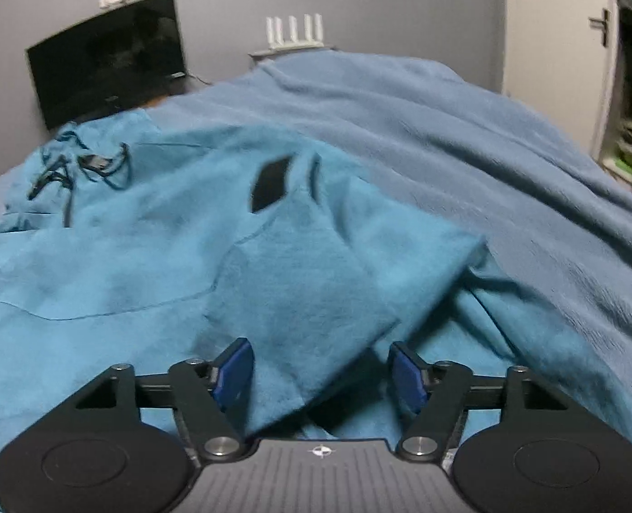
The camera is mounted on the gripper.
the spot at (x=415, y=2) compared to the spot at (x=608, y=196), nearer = the spot at (x=608, y=196)
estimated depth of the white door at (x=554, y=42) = 1.627 meters
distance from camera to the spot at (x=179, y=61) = 1.466 meters
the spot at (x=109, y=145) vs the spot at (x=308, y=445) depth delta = 0.424 meters
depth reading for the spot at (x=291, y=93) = 0.675 meters
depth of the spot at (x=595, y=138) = 1.633 meters
